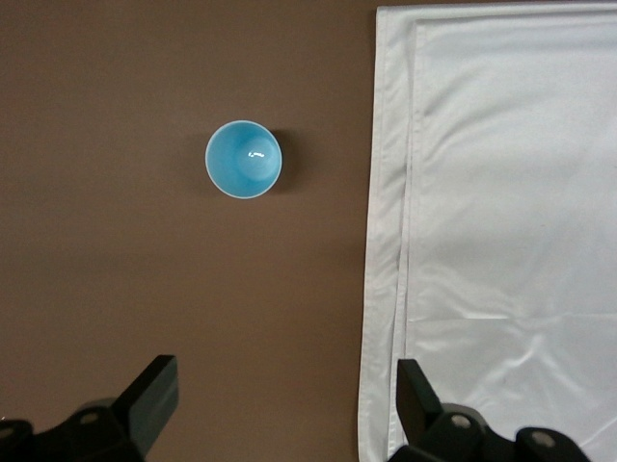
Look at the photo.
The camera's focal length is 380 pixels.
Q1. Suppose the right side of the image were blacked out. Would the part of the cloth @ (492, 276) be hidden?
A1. yes

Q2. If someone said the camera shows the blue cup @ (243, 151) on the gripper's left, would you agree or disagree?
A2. agree

